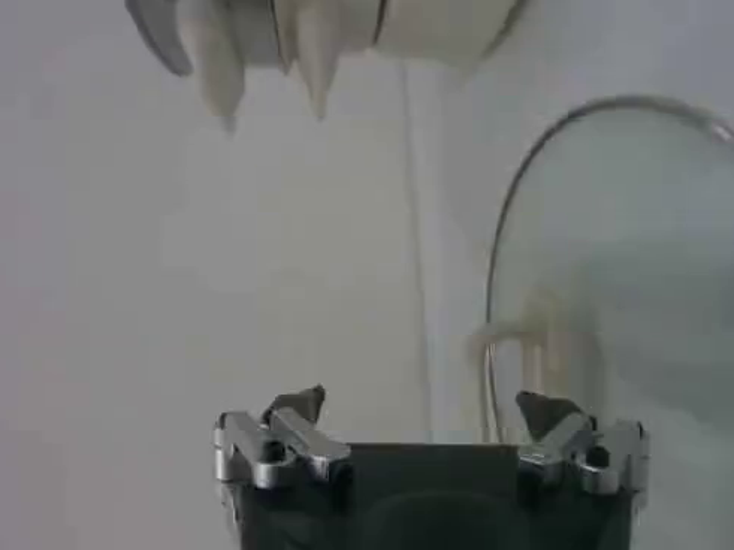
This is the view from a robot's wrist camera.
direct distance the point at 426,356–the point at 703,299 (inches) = 19.1
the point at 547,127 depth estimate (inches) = 11.1
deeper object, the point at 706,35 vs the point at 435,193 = point at 435,193
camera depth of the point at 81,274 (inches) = 23.5
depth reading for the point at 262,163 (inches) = 24.1
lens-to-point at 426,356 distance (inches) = 25.7
